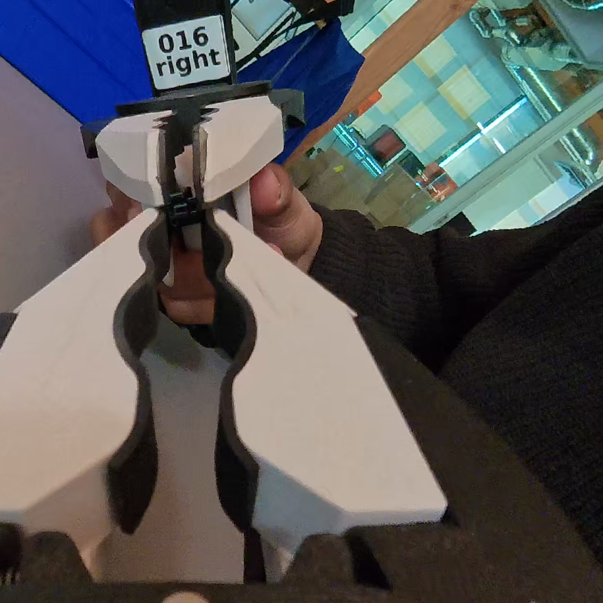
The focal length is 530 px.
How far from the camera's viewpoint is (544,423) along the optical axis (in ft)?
0.974

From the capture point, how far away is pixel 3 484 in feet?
0.203

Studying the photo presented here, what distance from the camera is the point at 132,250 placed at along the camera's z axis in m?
0.107

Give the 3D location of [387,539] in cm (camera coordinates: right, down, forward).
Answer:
(0.9, 2.7, 6.7)

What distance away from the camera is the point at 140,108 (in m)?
0.215

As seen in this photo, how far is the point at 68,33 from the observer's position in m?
0.368

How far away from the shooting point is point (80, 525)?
66 millimetres

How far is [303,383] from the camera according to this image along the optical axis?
0.276 feet

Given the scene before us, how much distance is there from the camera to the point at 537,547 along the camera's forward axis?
0.229 ft

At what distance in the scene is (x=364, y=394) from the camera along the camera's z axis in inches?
3.32
